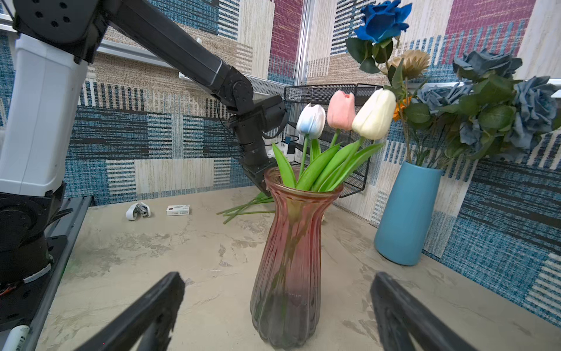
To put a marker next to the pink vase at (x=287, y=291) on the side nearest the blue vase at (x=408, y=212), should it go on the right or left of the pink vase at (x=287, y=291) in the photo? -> right
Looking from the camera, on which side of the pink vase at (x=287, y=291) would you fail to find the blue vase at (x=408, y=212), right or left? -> left
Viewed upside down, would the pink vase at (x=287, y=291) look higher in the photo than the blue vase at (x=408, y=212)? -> yes
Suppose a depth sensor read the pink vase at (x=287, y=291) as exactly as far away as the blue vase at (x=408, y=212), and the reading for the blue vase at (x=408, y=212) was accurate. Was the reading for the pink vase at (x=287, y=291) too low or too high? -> too high
